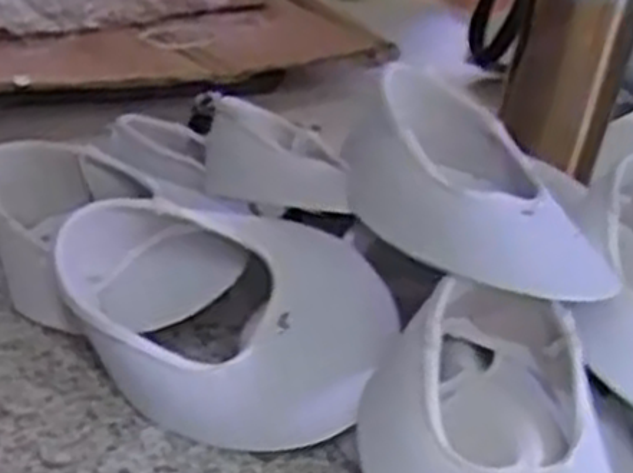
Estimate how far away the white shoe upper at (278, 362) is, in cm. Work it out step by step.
Edge pixels: (56, 273), (400, 330)
Real span ≈ 16.5 cm
Span in the image = sqrt((400 - 56)^2 + (330 - 273)^2) = 349 px
Focal length ≈ 1090 px
Depth = focal length * real span / span in the image = 1090 * 16.5 / 349 = 51.5 cm
